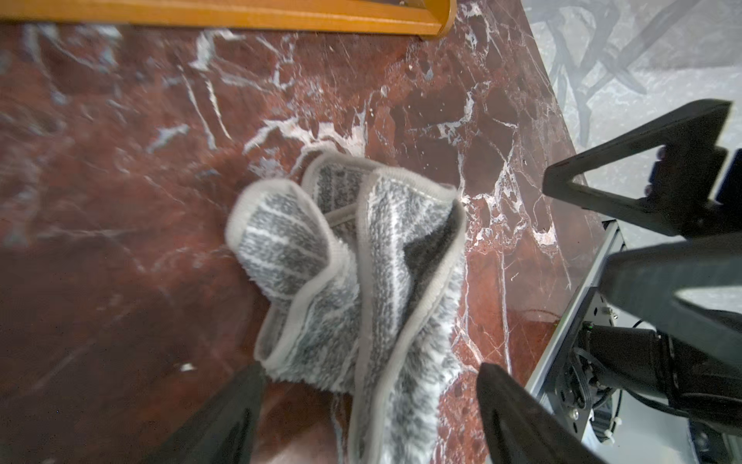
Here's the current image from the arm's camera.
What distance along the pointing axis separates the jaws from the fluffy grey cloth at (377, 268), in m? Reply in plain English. In the pointing direction, the distance still to close between the jaws and the fluffy grey cloth is 0.034 meters.
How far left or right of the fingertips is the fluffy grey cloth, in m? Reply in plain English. Relative to the jaws, the side-to-side position of the fluffy grey cloth is 0.003 meters to the right.
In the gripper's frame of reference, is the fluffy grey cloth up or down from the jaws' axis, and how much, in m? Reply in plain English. According to the wrist camera, the fluffy grey cloth sits relative to the claw's center line at 0.022 meters up.
